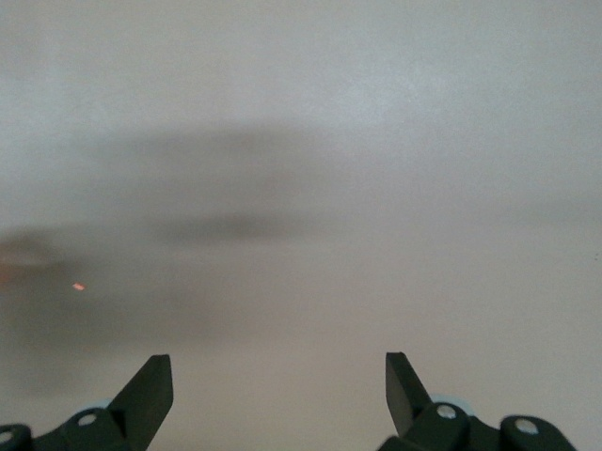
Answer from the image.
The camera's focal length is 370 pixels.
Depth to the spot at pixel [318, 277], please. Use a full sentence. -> From the viewpoint of this photo, the spot at pixel [318, 277] is 49.3cm away.
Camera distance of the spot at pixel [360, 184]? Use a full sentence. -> From where the picture was taken, the spot at pixel [360, 184] is about 45.4cm away.
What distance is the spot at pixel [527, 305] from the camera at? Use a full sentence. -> From where the picture was taken, the spot at pixel [527, 305] is about 49.7cm away.
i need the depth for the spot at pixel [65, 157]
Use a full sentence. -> The depth of the spot at pixel [65, 157] is 45.3cm.
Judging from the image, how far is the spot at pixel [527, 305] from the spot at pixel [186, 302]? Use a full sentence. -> Going straight from the spot at pixel [527, 305] to the spot at pixel [186, 302] covers 47.2cm.
